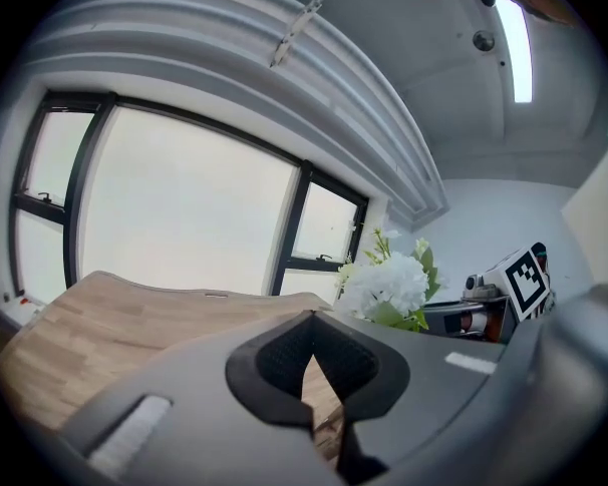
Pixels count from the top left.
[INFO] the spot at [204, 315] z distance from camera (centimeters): 53.8
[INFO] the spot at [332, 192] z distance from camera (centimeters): 146.9
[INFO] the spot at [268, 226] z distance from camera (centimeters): 122.3
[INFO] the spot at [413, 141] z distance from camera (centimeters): 79.4
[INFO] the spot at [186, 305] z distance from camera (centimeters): 54.9
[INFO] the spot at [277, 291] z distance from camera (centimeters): 124.1
